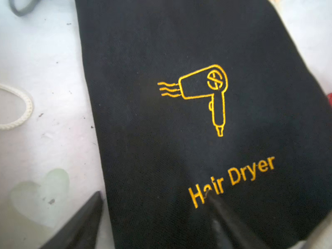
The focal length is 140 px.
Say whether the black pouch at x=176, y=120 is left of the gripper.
No
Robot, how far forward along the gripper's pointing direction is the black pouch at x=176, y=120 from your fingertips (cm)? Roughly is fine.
5
